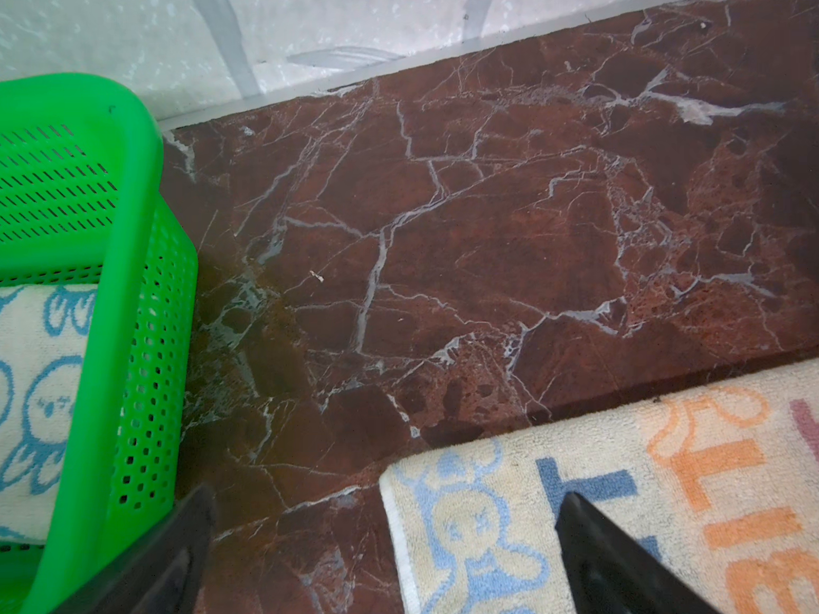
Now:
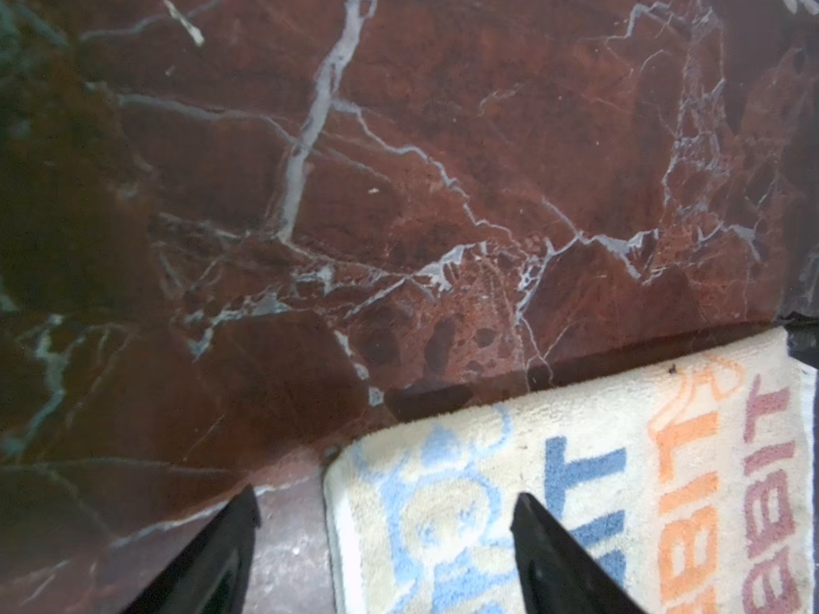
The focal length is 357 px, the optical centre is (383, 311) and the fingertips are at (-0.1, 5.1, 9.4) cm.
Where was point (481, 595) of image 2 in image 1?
[512, 596]
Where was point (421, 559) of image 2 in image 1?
[451, 550]
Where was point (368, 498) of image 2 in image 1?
[405, 495]
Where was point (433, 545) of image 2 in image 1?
[458, 539]
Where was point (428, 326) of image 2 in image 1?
[443, 386]
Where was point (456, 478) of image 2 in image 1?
[469, 489]
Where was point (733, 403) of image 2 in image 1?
[775, 430]
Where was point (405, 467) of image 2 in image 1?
[428, 477]
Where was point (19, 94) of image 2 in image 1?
[265, 317]
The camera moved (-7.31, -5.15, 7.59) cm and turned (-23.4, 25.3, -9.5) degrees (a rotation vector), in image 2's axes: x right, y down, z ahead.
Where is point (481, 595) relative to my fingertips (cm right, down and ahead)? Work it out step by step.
Match in image 1: (512, 596)
Lens distortion: small
With the camera's turn undone = (512, 596) rotated by (23.4, -25.3, 9.5) degrees = (312, 404)
Shift in y = 404 - 595 = -191 px
Pixels from centre = 404 - 311 = 93 px
Depth = (focal length × move down - pixels from centre × move ahead) / shift = (357 × (-5.15) - 93 × 7.59) / (-191) = (-1838.55 - 705.87) / (-191) = -2544.42 / (-191) = 13.3 cm
Right of the camera ≈ 3.7 cm
Down from the camera ≈ 9.9 cm
From the fingertips = (right, down, depth) - fingertips = (3.7, 9.9, 13.3) - (-0.1, 5.1, 9.4) = (3.8, 4.8, 3.9) cm
Between the fingers? no
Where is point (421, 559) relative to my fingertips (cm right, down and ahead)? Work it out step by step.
Match in image 1: (451, 550)
Lens distortion: small
With the camera's turn undone = (451, 550) rotated by (23.4, -25.3, 9.5) degrees = (266, 374)
Shift in y = 374 - 559 = -185 px
Pixels from centre = 374 - 311 = 63 px
Depth = (focal length × move down - pixels from centre × move ahead) / shift = (357 × (-5.15) - 63 × 7.59) / (-185) = (-1838.55 - 478.17) / (-185) = -2316.72 / (-185) = 12.5 cm
Right of the camera ≈ 1.3 cm
Down from the camera ≈ 8.1 cm
From the fingertips = (right, down, depth) - fingertips = (1.3, 8.1, 12.5) - (-0.1, 5.1, 9.4) = (1.4, 3.0, 3.1) cm
Between the fingers? no
